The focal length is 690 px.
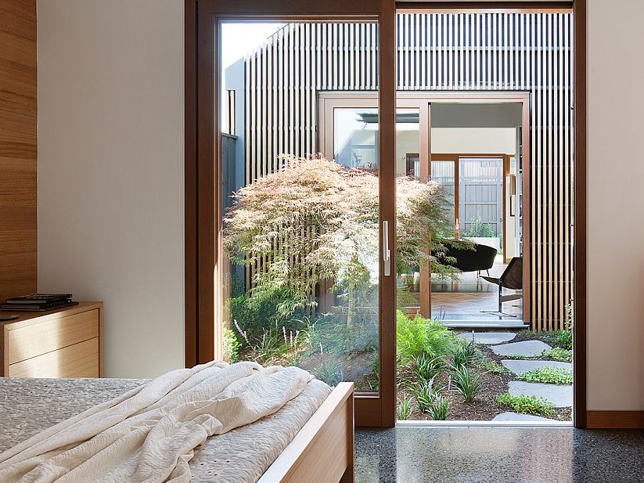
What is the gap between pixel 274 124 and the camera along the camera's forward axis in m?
3.85

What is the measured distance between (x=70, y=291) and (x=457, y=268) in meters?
3.92

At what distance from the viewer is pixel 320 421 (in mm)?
2076

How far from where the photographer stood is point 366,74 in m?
3.82

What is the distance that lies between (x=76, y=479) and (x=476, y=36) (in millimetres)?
5475

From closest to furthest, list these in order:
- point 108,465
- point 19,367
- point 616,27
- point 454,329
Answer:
1. point 108,465
2. point 19,367
3. point 616,27
4. point 454,329

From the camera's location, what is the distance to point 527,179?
6.41 meters

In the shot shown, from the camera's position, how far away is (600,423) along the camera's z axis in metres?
3.71

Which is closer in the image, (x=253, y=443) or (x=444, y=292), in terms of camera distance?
(x=253, y=443)

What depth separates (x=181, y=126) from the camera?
12.5 ft

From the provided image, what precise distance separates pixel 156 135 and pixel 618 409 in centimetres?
292

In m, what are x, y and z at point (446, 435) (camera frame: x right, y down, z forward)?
(0.65, 1.02, 3.62)

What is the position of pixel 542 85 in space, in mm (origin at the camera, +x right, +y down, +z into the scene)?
(1997, -1409, 6250)

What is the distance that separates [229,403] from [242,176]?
210 centimetres

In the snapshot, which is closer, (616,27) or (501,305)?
(616,27)

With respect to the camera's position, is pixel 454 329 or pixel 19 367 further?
pixel 454 329

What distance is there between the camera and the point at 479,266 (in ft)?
22.2

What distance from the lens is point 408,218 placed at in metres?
5.53

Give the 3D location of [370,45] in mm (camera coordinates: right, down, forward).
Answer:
(268, -1081, 3815)

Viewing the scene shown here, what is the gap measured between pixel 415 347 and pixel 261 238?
1.91 meters

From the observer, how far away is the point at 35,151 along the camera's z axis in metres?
3.84

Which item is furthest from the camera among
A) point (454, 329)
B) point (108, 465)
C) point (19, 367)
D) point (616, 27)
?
point (454, 329)

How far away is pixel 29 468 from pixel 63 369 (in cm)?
195
